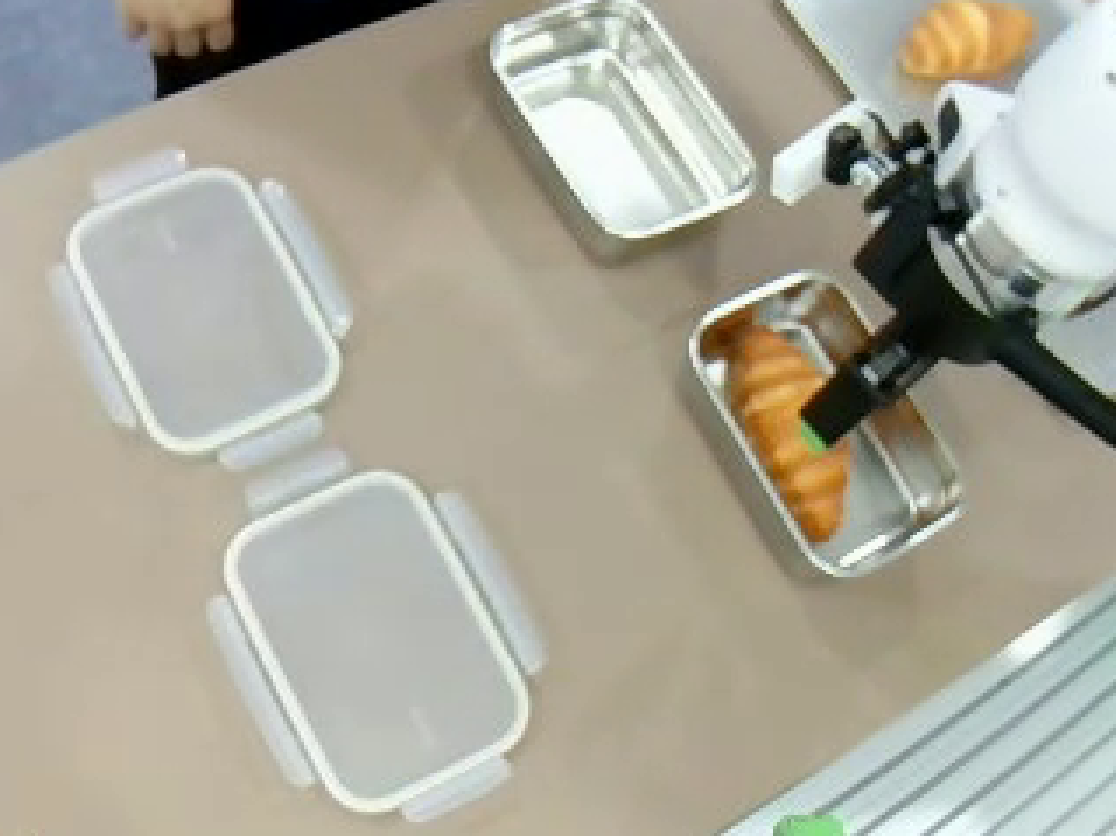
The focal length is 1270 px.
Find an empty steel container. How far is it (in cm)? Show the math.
Location: (624, 110)
Opposite edges: (550, 8), (690, 226)
Apparent size = √((690 − 550)² + (226 − 8)²) = 259 px
True size ≈ 18.2 cm
Depth = focal length × true size / apparent size = 1270 × 18.2 / 259 = 89.2 cm
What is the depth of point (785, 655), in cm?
76.2
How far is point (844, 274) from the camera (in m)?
0.854
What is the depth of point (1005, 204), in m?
0.504
